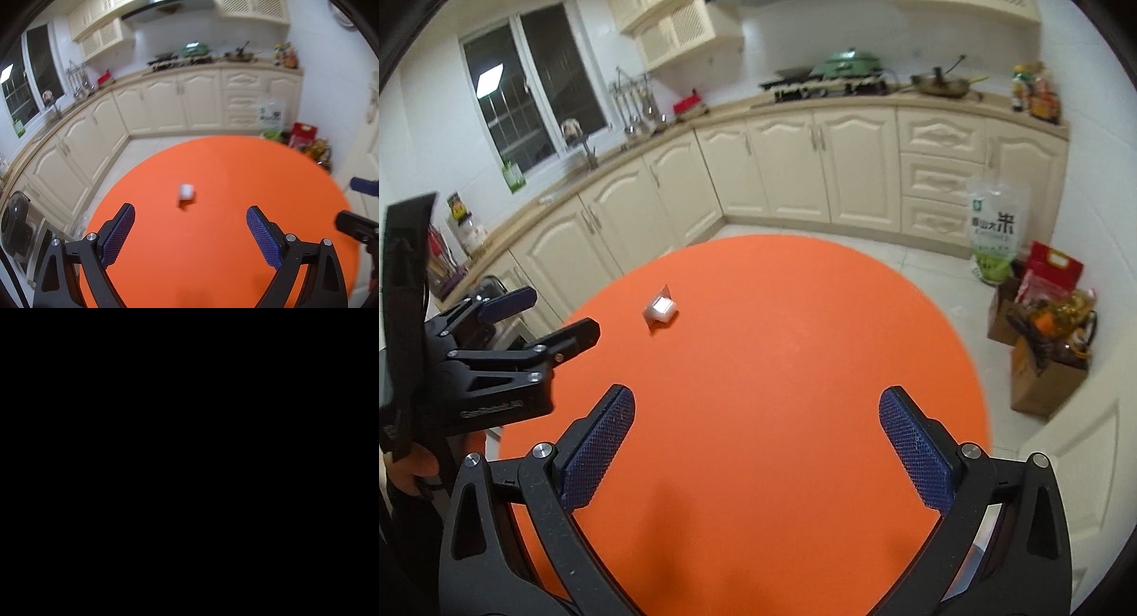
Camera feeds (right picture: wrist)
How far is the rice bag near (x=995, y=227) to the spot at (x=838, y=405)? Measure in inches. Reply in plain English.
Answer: distance from the rice bag near (x=995, y=227) to the spot at (x=838, y=405) is roughly 49.5in
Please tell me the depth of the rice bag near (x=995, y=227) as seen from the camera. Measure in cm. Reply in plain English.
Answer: The rice bag near (x=995, y=227) lies at roughly 90.7cm from the camera.
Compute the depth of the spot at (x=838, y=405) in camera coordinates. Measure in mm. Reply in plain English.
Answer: In this image, the depth of the spot at (x=838, y=405) is roughly 205mm.
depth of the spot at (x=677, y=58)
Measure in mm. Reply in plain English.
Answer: From where the picture was taken, the spot at (x=677, y=58) is about 1477mm away.
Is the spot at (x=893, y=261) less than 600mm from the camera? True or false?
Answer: false
